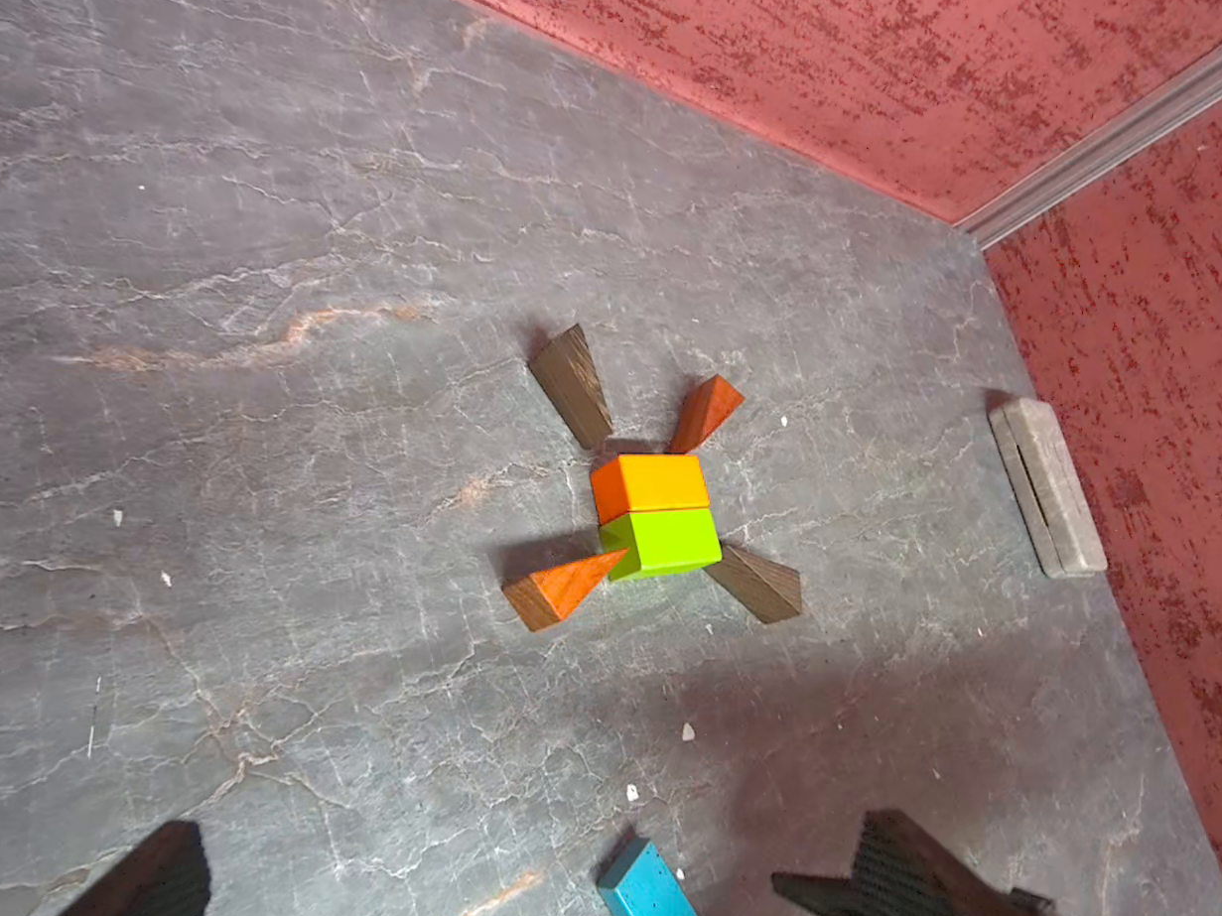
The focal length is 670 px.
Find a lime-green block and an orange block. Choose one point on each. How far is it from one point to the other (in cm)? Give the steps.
Lime-green block: at (669, 538), depth ~ 36.4 cm
Orange block: at (642, 480), depth ~ 36.7 cm
Difference across the image ~ 3.2 cm
Depth difference = 36.7 - 36.4 = 0.3 cm
Straight-line distance = sqrt(difference across the image**2 + depth difference**2) = sqrt(3.2**2 + 0.3**2) = 3.2 cm
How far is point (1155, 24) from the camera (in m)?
0.618
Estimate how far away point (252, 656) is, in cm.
26.8
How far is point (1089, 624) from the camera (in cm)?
64.0
